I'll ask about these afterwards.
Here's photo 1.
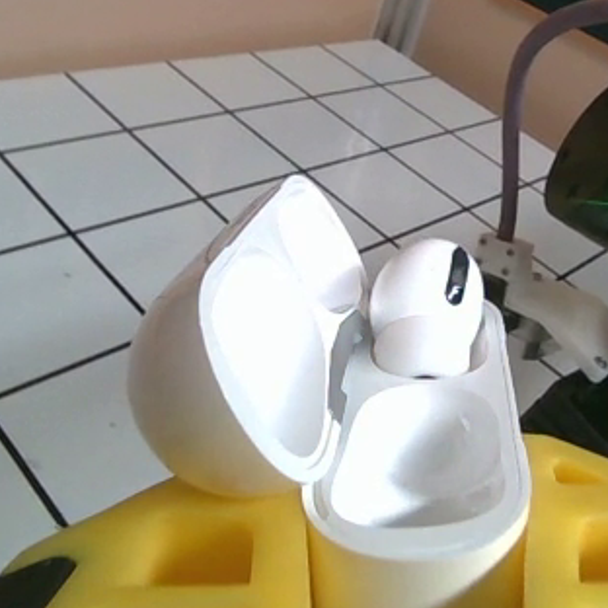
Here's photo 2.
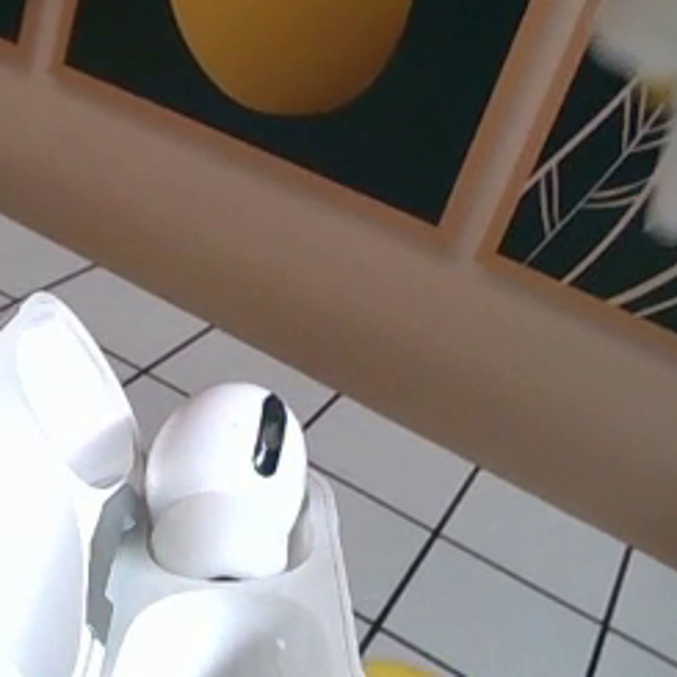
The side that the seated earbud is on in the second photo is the left.
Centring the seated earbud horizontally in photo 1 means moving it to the left.
